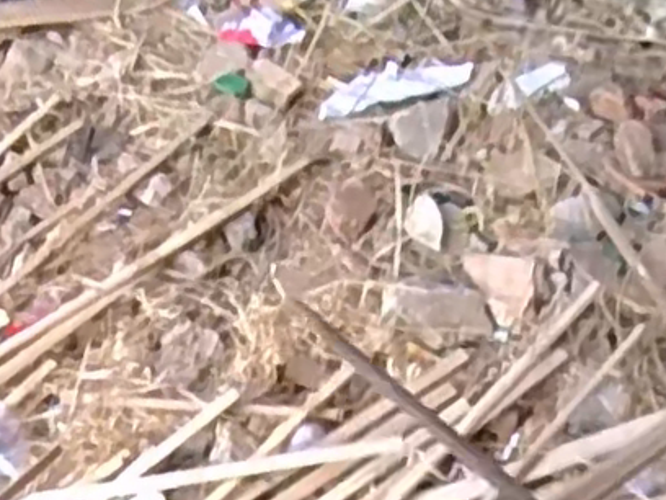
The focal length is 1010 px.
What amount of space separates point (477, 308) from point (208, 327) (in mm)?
271

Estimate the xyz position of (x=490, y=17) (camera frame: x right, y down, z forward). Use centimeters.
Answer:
(21.2, -31.1, 137.1)

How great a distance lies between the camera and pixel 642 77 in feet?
4.09

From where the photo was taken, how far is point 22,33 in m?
1.41

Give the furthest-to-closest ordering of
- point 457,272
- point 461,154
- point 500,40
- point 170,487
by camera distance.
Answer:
point 500,40 > point 461,154 > point 457,272 > point 170,487

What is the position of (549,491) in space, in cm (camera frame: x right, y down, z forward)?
(19.3, 21.5, 89.2)

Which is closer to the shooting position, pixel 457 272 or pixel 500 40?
pixel 457 272

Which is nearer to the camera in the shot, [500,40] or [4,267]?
[4,267]

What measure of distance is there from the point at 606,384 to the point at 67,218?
0.62m

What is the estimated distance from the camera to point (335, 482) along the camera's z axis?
888 mm

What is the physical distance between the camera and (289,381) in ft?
3.28

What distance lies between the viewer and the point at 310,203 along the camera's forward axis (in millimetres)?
1132

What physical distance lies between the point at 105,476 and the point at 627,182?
0.63m

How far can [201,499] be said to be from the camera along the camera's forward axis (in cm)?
88.9

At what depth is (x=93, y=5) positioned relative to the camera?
1.44 m

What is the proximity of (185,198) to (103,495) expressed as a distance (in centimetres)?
37.7

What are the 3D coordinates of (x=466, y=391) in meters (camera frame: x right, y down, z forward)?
(0.123, 0.131, 0.929)

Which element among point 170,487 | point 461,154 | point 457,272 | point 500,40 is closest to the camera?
point 170,487

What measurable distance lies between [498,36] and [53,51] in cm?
59.6

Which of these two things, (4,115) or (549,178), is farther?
(4,115)

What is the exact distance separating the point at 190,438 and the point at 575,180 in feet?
1.67

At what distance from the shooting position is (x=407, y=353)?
0.98 m

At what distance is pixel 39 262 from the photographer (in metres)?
1.11
